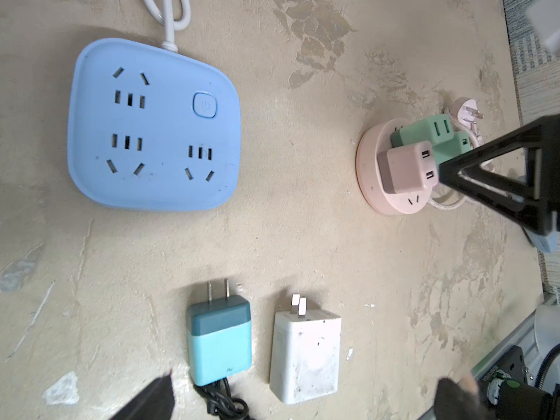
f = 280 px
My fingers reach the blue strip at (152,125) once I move 9.0 cm to the left, 5.1 cm up and 10.1 cm forward.
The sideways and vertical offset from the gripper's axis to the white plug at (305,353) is 0.2 cm to the left and 11.2 cm down.
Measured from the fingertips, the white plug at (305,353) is 13.8 cm away.
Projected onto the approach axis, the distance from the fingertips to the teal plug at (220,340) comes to 6.4 cm.
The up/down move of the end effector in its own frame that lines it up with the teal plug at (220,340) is 7.7 cm down.
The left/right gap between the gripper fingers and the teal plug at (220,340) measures 5.9 cm to the left.
